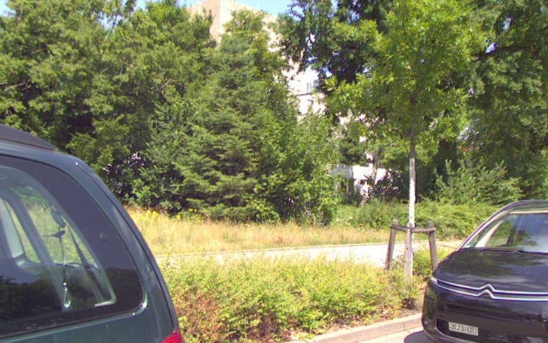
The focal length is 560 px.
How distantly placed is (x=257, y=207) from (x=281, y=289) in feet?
42.7

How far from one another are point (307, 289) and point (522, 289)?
2181 millimetres

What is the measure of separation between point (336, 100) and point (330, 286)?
355cm

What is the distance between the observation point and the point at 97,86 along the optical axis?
70.7ft

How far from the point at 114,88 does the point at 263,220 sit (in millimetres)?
8654

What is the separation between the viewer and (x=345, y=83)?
29.1 ft

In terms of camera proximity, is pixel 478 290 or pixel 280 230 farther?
pixel 280 230

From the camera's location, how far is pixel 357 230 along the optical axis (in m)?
18.5

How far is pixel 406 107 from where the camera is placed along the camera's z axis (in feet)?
32.1

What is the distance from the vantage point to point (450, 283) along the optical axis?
18.3 ft

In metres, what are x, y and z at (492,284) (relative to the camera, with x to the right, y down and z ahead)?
(1.99, 1.00, 5.30)

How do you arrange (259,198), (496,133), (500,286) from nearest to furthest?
(500,286) < (259,198) < (496,133)

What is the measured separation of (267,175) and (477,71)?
427 inches

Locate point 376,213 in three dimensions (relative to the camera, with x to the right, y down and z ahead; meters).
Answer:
(3.83, 1.54, 21.67)

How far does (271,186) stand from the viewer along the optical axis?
19.5 metres

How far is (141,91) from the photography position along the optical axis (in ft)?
79.9

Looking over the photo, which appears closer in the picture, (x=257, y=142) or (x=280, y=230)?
(x=280, y=230)

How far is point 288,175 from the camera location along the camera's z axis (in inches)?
757

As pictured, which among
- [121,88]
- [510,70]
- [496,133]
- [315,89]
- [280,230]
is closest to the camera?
[315,89]

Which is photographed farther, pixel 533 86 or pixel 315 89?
pixel 533 86

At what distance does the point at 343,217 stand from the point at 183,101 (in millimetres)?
8243

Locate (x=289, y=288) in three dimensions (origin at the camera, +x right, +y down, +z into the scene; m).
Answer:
(0.19, 1.37, 6.80)

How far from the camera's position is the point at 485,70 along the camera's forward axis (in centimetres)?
2484
